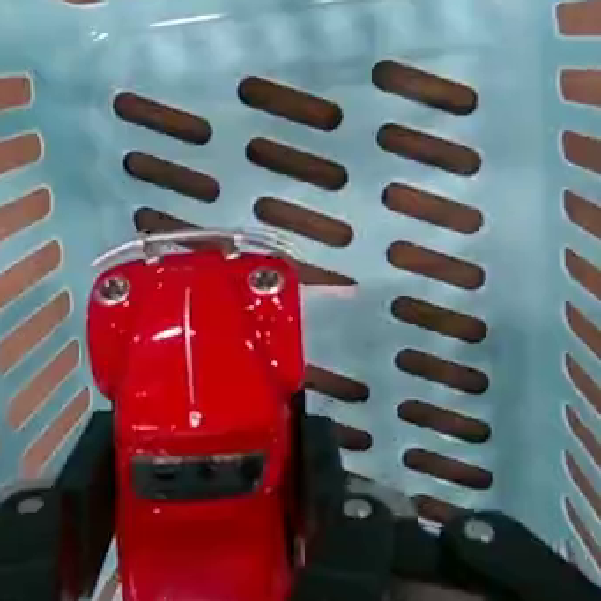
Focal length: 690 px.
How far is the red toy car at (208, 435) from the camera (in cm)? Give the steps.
True size ≈ 3.5 cm
Endpoints: (113, 435), (296, 435)
Apparent size = 296 − 113 = 183 px
Depth = focal length × true size ÷ apparent size = 690 × 3.5 ÷ 183 = 13.2 cm
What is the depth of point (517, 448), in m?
0.27
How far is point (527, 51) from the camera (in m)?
0.23
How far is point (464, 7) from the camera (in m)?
0.23
